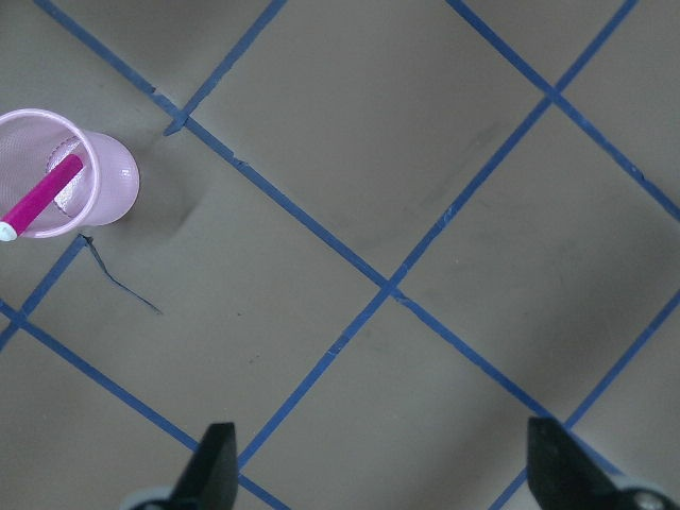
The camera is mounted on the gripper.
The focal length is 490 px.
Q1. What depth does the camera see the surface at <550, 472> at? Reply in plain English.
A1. Seen from the camera, the surface at <550, 472> lies at a depth of 5 inches.

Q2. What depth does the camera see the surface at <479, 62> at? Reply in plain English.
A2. Seen from the camera, the surface at <479, 62> lies at a depth of 18 inches.

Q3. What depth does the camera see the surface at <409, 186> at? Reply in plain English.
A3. Seen from the camera, the surface at <409, 186> lies at a depth of 18 inches.

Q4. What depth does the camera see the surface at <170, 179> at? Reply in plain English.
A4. Seen from the camera, the surface at <170, 179> lies at a depth of 18 inches.

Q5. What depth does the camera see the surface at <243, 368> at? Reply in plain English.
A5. Seen from the camera, the surface at <243, 368> lies at a depth of 19 inches.

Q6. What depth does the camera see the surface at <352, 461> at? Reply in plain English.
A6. Seen from the camera, the surface at <352, 461> lies at a depth of 19 inches.

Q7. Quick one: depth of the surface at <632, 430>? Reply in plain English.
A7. The surface at <632, 430> appears at a camera distance of 20 inches.

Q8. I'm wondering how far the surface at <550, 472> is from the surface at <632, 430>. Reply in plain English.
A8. A string stretched from the surface at <632, 430> to the surface at <550, 472> would measure 19 inches.

